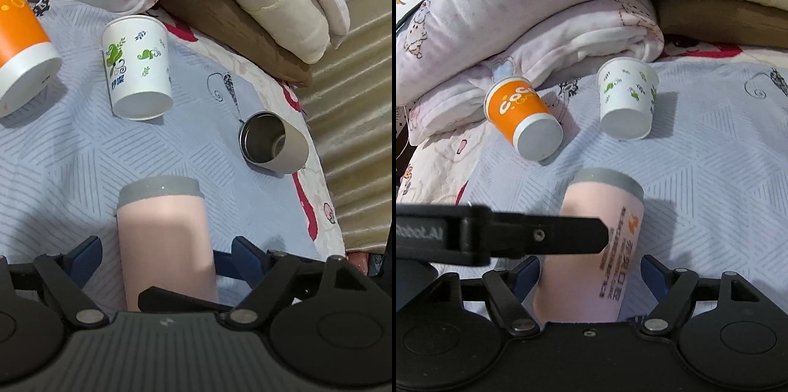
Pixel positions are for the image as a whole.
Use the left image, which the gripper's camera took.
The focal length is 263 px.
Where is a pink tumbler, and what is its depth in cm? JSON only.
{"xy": [165, 243], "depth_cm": 14.7}
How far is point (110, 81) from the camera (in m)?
0.21
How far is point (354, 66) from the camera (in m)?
0.88
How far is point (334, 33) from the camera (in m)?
0.56
